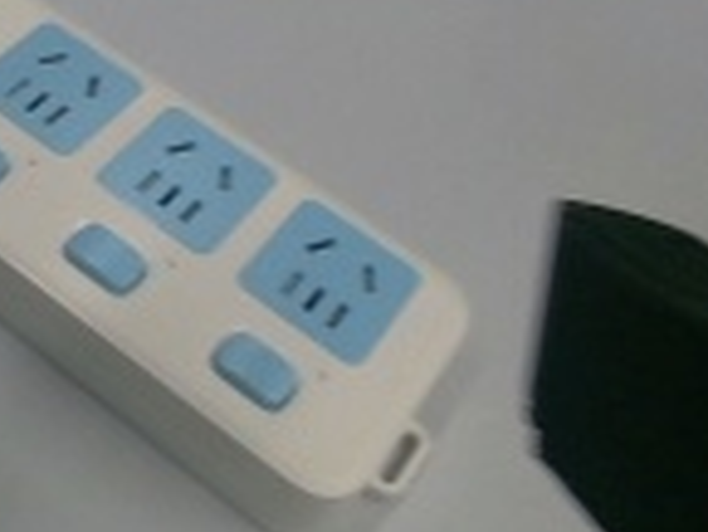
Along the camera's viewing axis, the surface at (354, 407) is 23.9 cm out.
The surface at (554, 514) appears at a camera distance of 27.7 cm.
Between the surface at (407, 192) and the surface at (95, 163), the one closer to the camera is the surface at (95, 163).
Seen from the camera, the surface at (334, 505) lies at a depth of 23.0 cm.
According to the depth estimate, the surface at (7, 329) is 24.9 cm from the camera.
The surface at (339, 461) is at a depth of 23.1 cm.
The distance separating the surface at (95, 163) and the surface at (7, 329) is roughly 4.6 cm.
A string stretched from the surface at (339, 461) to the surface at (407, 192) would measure 10.9 cm.
